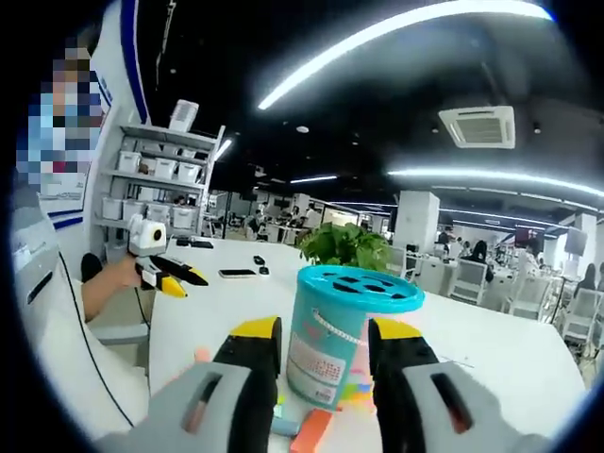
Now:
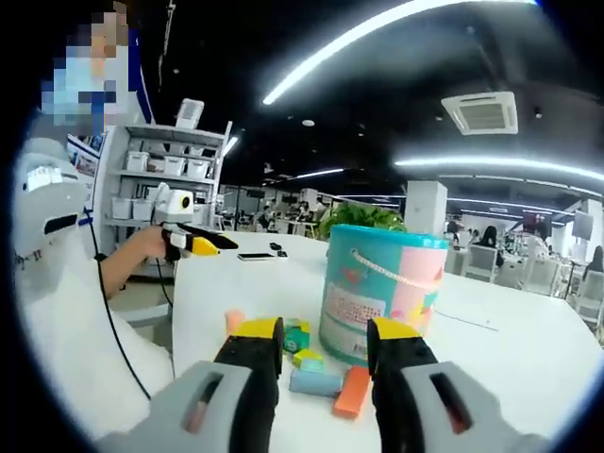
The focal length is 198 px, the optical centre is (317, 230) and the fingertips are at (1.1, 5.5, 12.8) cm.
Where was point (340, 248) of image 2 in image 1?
[303, 305]
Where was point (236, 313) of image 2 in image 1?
[204, 352]
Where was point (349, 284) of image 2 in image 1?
[311, 340]
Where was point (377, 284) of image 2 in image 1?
[338, 345]
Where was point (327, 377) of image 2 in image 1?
[285, 423]
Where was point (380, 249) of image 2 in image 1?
[342, 313]
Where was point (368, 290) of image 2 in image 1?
[329, 348]
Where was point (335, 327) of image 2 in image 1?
[298, 373]
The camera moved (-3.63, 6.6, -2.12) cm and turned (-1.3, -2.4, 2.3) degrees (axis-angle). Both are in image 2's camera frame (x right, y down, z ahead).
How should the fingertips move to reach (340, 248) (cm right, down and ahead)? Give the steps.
In image 1: (303, 305)
Lens distortion: small
With the camera's turn undone = (303, 305) rotated by (1.3, 2.4, -2.3) degrees = (314, 300)
Shift in y = 300 - 248 = 52 px
Pixels from centre = 300 - 230 = 70 px
Depth = (focal length * move down - pixels from centre * move ahead) / shift = (198 * 6.6 - 70 * (-2.12)) / 52 = (1306.8 - (-148.4)) / 52 = 1455.2 / 52 = 28.0 cm
Right of the camera = (x - centre x) * depth / focal length = (340 - 317) * 28.0 / 198 = 3.3 cm
Down from the camera = (y - centre y) * depth / focal length = (248 - 230) * 28.0 / 198 = 2.5 cm
Offset = (right, down, depth) - fingertips = (3.3, 2.5, 28.0) - (1.1, 5.5, 12.8) = (2.2, -3.0, 15.2) cm
Between the fingers? no
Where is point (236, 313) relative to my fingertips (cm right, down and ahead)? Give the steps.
In image 1: (204, 352)
Lens distortion: too large to triangulate
Depth ≈ 25.0 cm
Right of the camera ≈ -11.6 cm
Down from the camera ≈ 12.0 cm
Offset = (right, down, depth) - fingertips = (-11.6, 12.0, 25.0) - (1.1, 5.5, 12.8) = (-12.7, 6.5, 12.2) cm
Between the fingers? no
